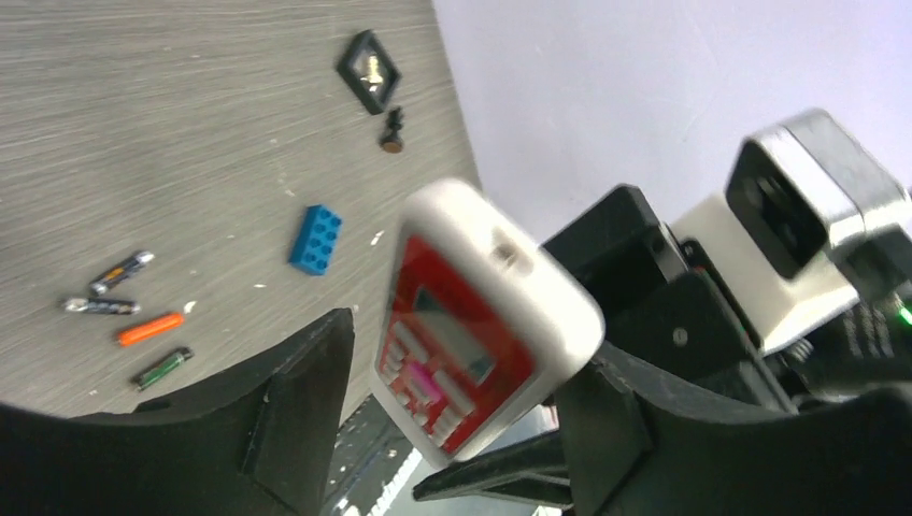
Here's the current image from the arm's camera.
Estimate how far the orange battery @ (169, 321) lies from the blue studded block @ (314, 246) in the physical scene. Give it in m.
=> ~0.144 meters
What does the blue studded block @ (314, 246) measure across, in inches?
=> ~1.4 inches
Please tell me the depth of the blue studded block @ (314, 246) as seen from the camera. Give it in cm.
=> ~45.0 centimeters
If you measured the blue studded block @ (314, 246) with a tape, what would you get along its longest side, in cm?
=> ~6.8 centimeters
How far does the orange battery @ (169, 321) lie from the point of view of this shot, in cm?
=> ~34.3 centimeters
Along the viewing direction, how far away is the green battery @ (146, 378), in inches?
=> ~12.9 inches
